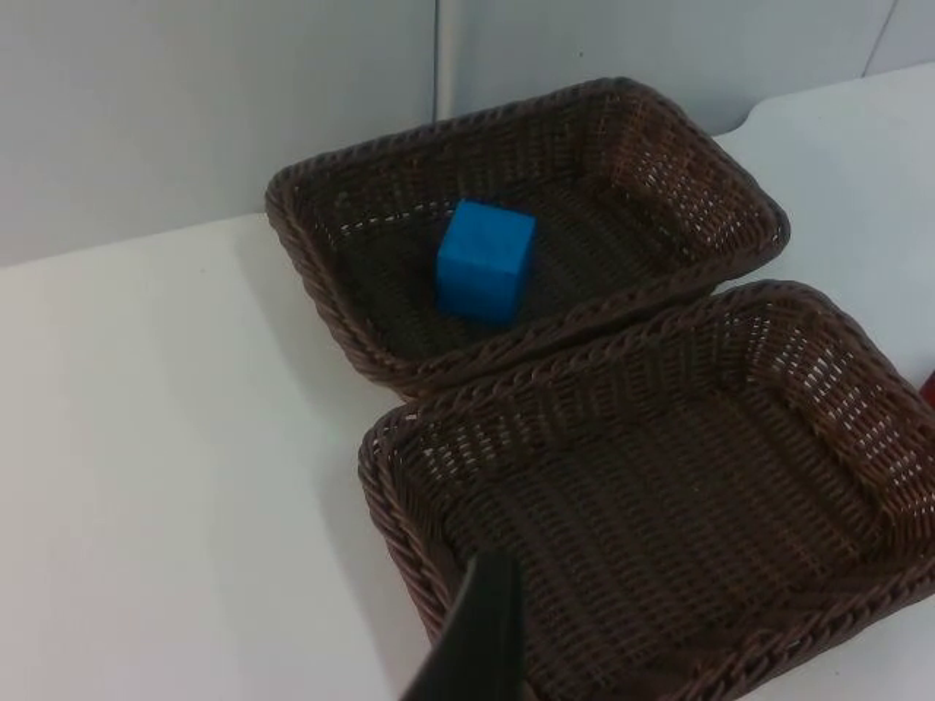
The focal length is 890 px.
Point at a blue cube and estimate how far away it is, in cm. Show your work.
Pixel: (484, 259)
Endpoints: (468, 318), (496, 207)
Apparent span = √((496 - 468)² + (318 - 207)²) = 114 px
Real span ≈ 7.0 cm
Depth = focal length · real span / apparent span = 890 · 7.0 / 114 = 54.6 cm
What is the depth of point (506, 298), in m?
0.54
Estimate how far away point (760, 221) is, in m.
0.57
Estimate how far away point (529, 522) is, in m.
0.48
